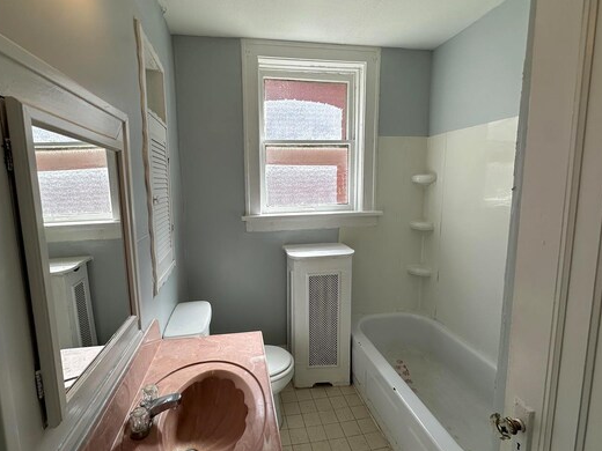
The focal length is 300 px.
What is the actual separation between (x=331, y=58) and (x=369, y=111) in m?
0.46

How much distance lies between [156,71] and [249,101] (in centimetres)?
66

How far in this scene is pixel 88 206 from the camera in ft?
2.30

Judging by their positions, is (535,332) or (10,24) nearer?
(10,24)

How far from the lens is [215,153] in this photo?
2.00 metres

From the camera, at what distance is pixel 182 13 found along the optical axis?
5.30ft

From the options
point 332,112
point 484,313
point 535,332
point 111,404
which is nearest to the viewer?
point 535,332

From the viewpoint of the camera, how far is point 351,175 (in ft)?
7.60

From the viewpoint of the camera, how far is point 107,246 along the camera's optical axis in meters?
0.80

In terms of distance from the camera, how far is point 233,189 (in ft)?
6.75

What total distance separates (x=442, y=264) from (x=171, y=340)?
1.89 metres

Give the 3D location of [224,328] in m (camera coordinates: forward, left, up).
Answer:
(2.18, 0.58, -0.76)

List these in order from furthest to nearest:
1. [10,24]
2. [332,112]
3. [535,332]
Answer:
[332,112] > [535,332] > [10,24]

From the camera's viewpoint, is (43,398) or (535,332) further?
(535,332)

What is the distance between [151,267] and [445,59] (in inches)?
91.2

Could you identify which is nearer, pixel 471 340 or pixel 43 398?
pixel 43 398

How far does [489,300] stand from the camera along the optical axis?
1873 millimetres

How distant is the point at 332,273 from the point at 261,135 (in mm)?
1089

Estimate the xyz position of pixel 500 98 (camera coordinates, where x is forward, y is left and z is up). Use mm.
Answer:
(1736, -1108, 715)

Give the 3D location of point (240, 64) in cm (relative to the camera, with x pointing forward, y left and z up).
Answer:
(196, 42, 109)

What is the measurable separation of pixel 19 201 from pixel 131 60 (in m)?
0.85

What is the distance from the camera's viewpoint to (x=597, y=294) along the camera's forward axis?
53 cm

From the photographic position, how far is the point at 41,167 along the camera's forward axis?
0.52 metres
